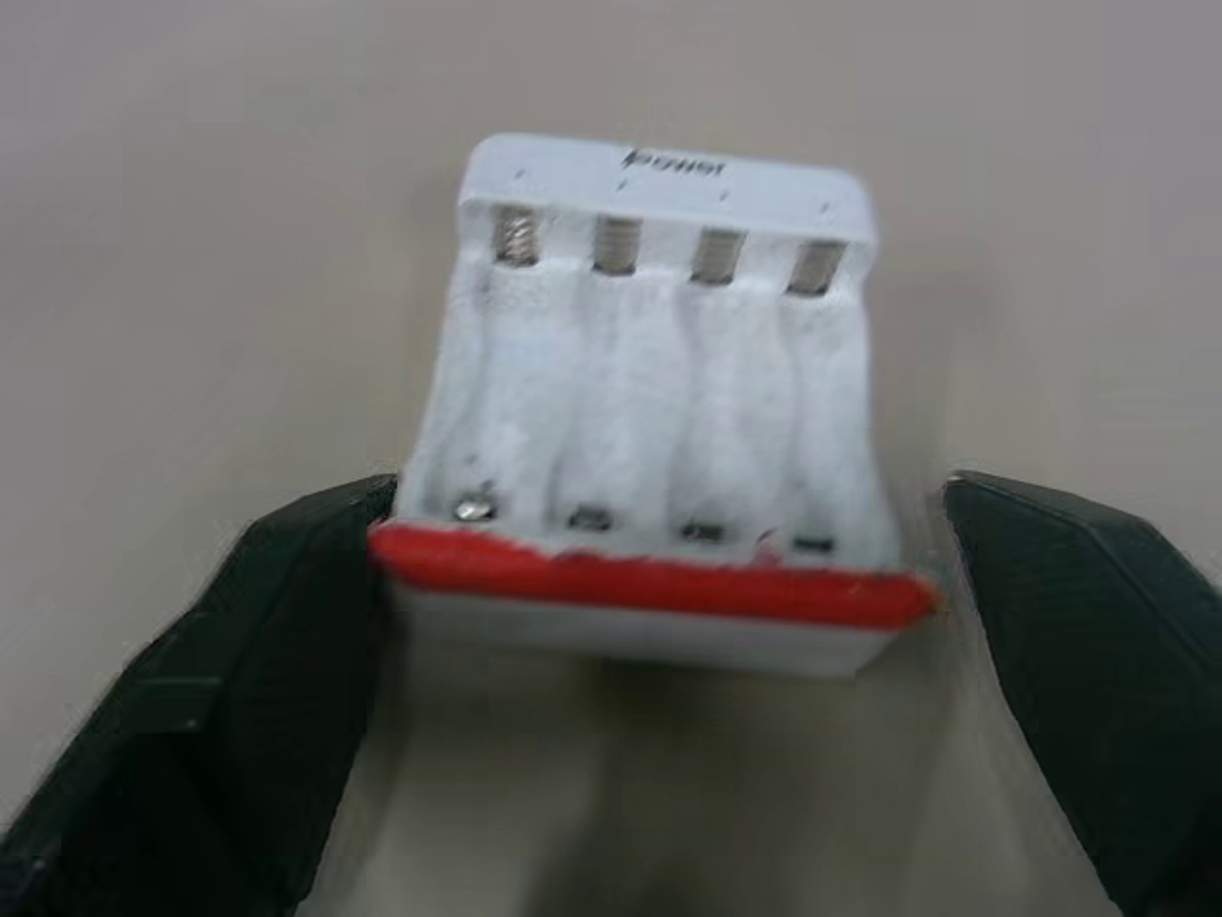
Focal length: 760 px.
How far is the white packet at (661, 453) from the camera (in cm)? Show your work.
True size ≈ 6.6 cm
Edges: (642, 659), (689, 151)
Size in pixels = √((689 − 642)² + (659 − 151)²) = 510 px
Distance from the camera = focal length × true size / size in pixels = 760 × 6.6 / 510 = 9.8 cm
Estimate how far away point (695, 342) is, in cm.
9.9
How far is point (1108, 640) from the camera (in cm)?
6.9
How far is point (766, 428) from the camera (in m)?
0.093
